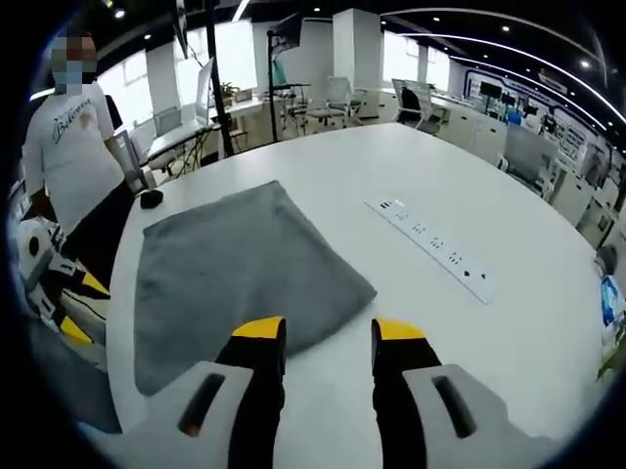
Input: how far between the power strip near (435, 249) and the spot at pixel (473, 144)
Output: distance from the power strip near (435, 249) to the spot at pixel (473, 144) is roughly 2.41 m
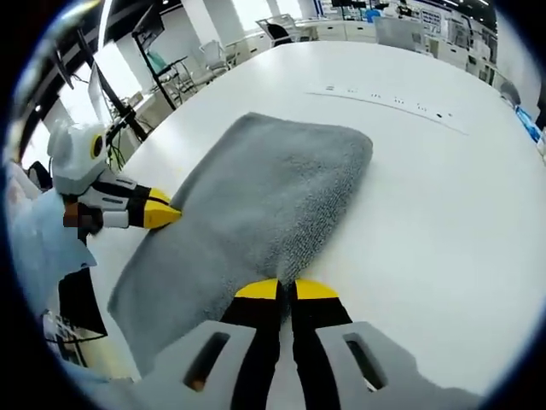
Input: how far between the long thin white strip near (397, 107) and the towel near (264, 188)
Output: distance from the long thin white strip near (397, 107) to the towel near (264, 188) is roughly 0.24 m
